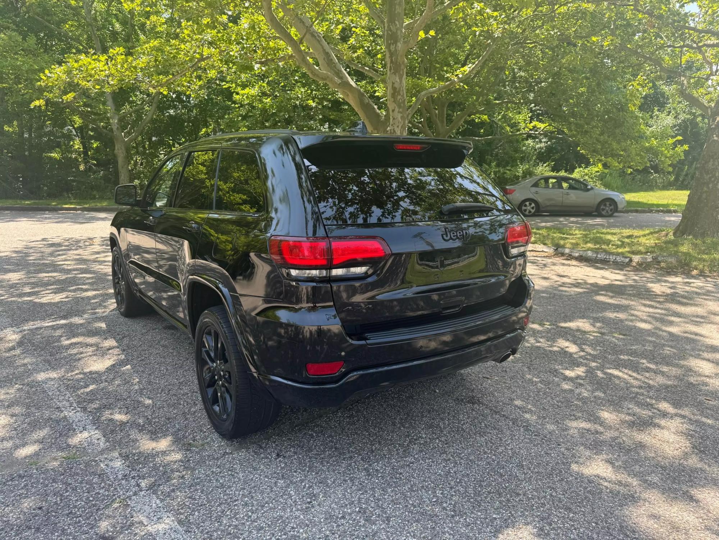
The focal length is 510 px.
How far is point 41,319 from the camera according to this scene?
18.1 ft

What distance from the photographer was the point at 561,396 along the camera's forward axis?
3.75 m

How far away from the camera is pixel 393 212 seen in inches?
109

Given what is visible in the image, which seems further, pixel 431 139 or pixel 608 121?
pixel 608 121

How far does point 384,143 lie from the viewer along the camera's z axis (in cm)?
296

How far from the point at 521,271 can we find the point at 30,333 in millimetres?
4697

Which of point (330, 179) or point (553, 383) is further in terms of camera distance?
point (553, 383)

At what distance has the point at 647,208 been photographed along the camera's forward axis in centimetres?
1961

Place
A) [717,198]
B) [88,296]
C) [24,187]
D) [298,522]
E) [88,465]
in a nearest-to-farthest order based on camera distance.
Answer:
[298,522], [88,465], [88,296], [717,198], [24,187]

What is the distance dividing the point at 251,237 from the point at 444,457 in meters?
1.66

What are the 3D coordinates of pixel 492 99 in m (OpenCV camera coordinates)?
(4.60, -5.88, 17.58)

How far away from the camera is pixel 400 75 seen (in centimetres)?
963

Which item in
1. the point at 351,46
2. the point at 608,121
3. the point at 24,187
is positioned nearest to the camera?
the point at 351,46

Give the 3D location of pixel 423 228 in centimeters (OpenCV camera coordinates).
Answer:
(35, -23, 277)

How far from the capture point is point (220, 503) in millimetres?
2527

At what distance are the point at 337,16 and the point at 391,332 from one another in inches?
487

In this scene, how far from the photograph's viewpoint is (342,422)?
3336mm

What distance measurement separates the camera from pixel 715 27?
1316 centimetres

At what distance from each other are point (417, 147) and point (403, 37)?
789cm

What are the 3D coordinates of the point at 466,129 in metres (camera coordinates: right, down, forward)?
(4.96, -6.50, 23.62)

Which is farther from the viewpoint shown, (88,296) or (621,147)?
(621,147)

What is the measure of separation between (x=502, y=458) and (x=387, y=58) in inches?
329

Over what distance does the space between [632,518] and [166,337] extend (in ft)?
13.5
